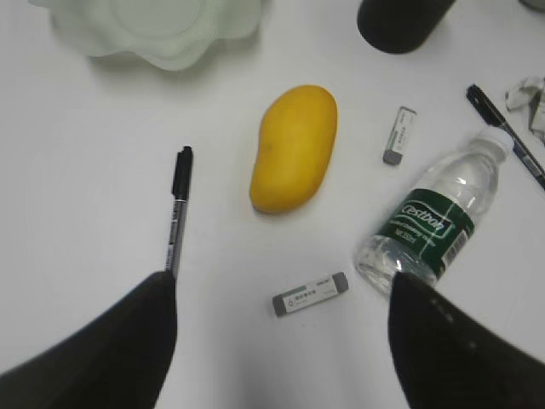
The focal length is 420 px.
If the eraser seen at [315, 291]'s image x-coordinate (increasing rightward) were mistakenly reported using the pen seen at [492, 117]'s, would the value be too large or too small?
too large
To pass between the mango seen at [298, 131] and the pen seen at [492, 117] without going around either, which side of the mango seen at [298, 131] should the fingers skim past, right or left?
right
Moving from the bottle seen at [427, 232] to the mango seen at [298, 131], does the horizontal pixel coordinate increase?
no
If the bottle seen at [427, 232] and the eraser seen at [315, 291] swapped places, which one would move rightward in the picture, the bottle seen at [427, 232] or the eraser seen at [315, 291]?
the eraser
Lit by the same flash from equal distance, which of the bottle seen at [427, 232] or the eraser seen at [315, 291] would block less of the light?
the eraser
If the left arm grips the eraser seen at [315, 291] across its width and the right arm grips the bottle seen at [427, 232] the same way, which arm's gripper is open wider, right arm or left arm?
right arm
